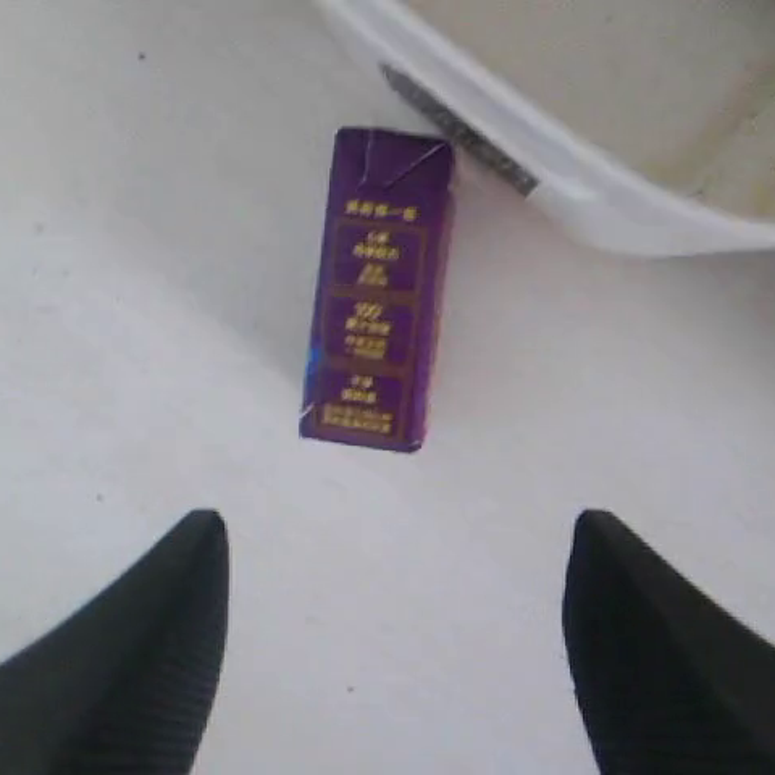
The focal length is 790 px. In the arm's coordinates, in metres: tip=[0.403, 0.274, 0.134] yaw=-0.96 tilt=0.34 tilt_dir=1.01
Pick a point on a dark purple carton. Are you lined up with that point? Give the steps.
Dark purple carton: pixel (388, 210)
Where the gripper would land: (453, 435)
Offset right in the image ~ -0.015 m
Offset up in the image ~ 0.066 m
Image right, in the arm's axes = (cos(yaw), sin(yaw)) = (cos(-0.96), sin(-0.96)) = (0.574, -0.819)
Image up, in the arm's axes = (-sin(yaw), cos(yaw)) = (0.819, 0.574)
Move = offset right * image right + offset up * image up = -0.015 * (0.574, -0.819) + 0.066 * (0.819, 0.574) = (0.045, 0.050) m
Target = tip + move = (0.403, 0.274) + (0.045, 0.050) = (0.448, 0.324) m
Length of the move = sqrt(0.045**2 + 0.050**2) = 0.067 m
Lined up (within 0.02 m)? 0.067 >= 0.02, so no
